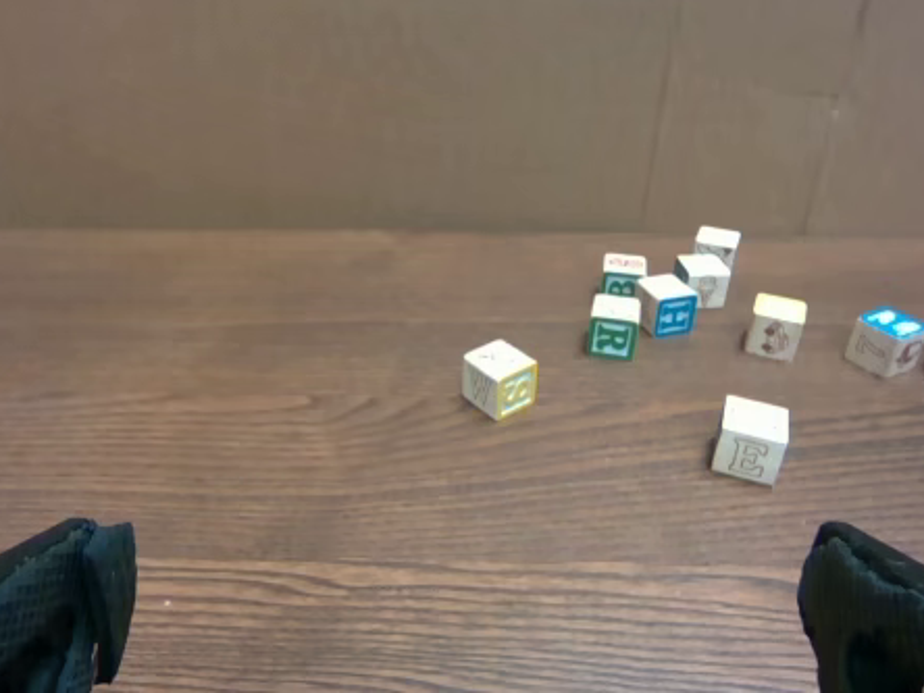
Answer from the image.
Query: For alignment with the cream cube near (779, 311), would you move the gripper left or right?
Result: right
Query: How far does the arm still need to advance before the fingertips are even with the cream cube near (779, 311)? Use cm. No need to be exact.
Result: 32
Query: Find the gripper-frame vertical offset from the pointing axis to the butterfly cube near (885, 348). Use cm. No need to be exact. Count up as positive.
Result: -13
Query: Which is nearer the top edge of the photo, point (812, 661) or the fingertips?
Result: the fingertips
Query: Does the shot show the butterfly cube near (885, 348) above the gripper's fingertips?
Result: yes
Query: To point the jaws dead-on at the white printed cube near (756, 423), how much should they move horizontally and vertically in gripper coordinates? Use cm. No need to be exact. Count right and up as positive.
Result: (16, -12)
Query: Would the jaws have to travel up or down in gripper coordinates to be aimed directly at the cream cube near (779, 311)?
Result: down
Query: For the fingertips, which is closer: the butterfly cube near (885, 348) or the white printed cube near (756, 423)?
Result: white printed cube
